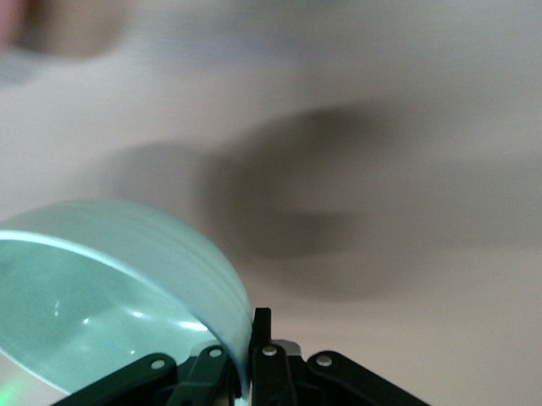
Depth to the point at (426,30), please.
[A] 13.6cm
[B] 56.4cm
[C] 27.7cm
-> A
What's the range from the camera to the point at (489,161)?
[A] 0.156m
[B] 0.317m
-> A
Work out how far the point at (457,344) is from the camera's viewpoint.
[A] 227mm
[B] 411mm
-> A
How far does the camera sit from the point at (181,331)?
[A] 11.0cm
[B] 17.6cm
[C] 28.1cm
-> B
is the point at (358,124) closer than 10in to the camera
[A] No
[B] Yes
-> B
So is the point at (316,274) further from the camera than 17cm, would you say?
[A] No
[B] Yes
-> B
